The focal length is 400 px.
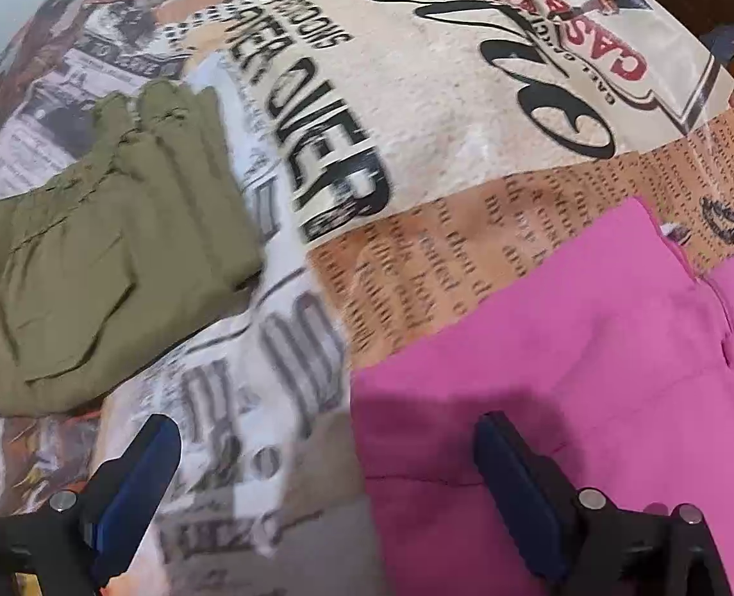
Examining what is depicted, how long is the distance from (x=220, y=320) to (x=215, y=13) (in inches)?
13.91

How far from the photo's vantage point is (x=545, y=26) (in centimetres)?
20.5

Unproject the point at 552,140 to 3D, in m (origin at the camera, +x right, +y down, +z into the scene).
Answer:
(0.093, -0.078, 0.168)

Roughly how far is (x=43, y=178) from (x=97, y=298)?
213 mm

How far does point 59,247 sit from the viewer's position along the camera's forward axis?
0.200 m

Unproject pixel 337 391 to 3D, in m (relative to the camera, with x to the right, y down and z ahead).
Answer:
(-0.010, 0.033, 0.136)

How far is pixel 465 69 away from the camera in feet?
0.558

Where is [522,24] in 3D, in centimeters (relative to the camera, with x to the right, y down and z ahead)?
(10.5, -17.6, 19.5)

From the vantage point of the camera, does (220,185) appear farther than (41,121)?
No

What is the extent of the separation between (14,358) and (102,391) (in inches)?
3.31

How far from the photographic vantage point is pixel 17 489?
15.7 centimetres

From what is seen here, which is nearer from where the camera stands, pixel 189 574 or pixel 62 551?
pixel 62 551

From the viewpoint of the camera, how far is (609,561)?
50mm

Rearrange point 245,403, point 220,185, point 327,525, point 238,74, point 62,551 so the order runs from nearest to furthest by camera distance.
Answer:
point 62,551
point 327,525
point 245,403
point 220,185
point 238,74

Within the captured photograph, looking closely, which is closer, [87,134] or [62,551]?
[62,551]

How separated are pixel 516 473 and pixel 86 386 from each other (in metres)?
0.211

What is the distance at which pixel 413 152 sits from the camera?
0.156 metres

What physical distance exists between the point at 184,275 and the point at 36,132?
1.068 feet

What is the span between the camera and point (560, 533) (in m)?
0.063

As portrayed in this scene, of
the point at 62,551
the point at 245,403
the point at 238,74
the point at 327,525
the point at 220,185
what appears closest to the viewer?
the point at 62,551

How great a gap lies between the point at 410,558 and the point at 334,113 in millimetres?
178

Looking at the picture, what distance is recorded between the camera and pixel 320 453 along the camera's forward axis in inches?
4.74

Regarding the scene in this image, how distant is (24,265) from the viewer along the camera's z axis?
201 millimetres
